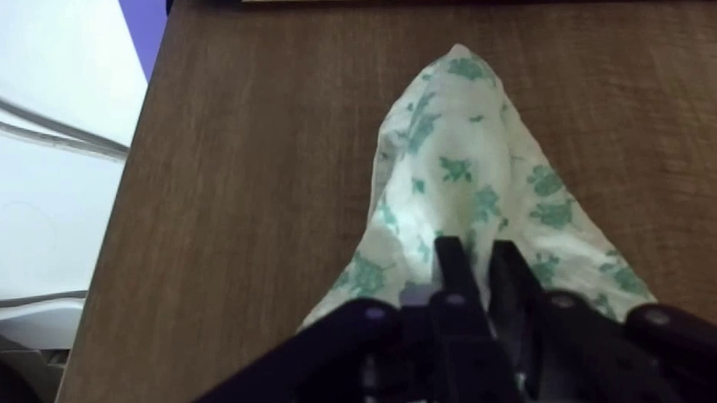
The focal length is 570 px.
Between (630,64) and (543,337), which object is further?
(630,64)

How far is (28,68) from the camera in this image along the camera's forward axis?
35.9 cm

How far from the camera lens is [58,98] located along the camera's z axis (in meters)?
0.369

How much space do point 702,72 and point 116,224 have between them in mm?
262

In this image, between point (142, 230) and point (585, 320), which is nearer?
point (585, 320)

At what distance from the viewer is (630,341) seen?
0.112 m

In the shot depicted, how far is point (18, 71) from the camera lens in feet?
1.181

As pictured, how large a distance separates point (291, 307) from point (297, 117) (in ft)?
0.299

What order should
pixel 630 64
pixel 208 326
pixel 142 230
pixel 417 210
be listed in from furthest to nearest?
pixel 630 64
pixel 142 230
pixel 208 326
pixel 417 210

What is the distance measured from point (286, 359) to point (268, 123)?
0.161 metres

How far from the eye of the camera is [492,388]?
0.090 metres

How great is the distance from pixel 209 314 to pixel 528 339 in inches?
4.42

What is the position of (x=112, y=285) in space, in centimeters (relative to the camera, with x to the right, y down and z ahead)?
(-8.7, 3.0, 20.5)

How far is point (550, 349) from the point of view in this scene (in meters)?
0.115

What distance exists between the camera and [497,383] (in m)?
0.091

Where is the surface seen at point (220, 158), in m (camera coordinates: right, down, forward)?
(-0.057, -0.018, 0.239)

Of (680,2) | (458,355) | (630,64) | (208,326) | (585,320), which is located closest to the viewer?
(458,355)

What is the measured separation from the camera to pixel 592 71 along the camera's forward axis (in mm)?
263

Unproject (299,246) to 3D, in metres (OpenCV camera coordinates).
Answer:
(-0.022, 0.017, 0.213)

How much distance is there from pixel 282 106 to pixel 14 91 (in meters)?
0.216

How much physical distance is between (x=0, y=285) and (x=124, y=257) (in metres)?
0.318

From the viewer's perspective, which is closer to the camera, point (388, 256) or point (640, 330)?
point (640, 330)

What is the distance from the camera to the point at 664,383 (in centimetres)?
9.2
